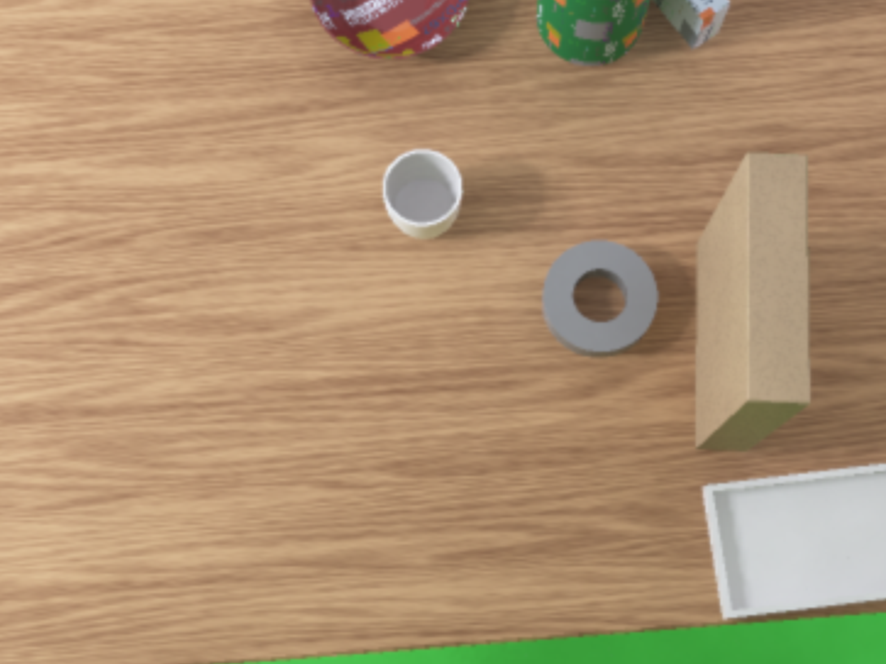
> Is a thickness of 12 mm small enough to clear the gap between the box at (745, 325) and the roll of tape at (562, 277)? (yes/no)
yes
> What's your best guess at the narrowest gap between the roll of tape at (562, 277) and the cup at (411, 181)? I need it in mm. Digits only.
63
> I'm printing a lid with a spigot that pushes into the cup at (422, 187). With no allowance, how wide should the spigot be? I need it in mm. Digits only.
43
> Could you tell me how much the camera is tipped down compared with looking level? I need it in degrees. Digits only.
78
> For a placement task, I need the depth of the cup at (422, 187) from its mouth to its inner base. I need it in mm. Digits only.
40
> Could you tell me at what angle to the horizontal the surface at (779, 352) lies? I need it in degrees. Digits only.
0
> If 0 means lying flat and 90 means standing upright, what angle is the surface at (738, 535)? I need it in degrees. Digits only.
0
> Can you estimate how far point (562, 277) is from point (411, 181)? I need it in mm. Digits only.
111
